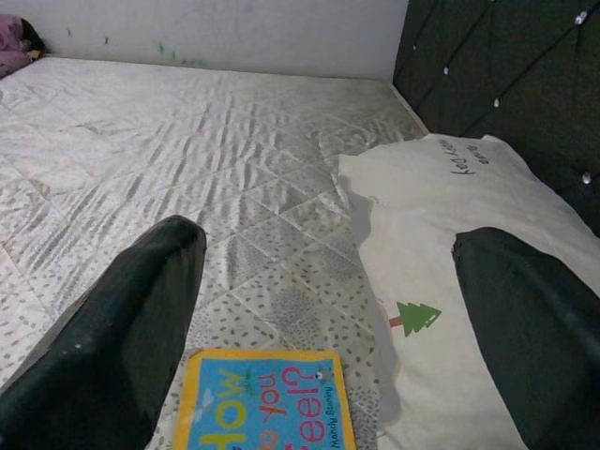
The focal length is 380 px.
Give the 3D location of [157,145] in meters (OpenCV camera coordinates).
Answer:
(-0.342, -0.176, 0.906)

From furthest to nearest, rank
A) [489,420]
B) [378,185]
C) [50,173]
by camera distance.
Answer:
[50,173] → [378,185] → [489,420]

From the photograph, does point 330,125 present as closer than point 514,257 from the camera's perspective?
No

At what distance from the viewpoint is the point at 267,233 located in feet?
2.26

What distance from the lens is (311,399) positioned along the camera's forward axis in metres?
0.45

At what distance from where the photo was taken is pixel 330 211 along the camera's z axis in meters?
0.76

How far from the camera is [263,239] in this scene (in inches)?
26.47

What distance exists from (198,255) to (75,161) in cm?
87.3

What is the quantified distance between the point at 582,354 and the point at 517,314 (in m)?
0.02

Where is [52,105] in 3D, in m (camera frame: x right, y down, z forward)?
(-0.683, -0.314, 1.044)

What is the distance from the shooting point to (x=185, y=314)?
87 mm

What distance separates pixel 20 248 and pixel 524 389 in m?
0.72

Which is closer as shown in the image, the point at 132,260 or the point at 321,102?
the point at 132,260

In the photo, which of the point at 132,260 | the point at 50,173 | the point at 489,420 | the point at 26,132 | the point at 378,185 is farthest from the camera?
the point at 26,132

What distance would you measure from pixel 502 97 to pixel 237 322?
2.242 feet

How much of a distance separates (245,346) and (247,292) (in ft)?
0.31

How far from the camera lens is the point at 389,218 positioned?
54.4 cm

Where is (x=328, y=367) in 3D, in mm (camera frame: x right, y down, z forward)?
(35, 187, 482)

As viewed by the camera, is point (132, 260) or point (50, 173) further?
point (50, 173)

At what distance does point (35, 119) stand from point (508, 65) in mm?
1113

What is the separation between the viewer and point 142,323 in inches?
2.55

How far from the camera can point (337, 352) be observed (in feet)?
1.67

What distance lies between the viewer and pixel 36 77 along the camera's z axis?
1203 millimetres
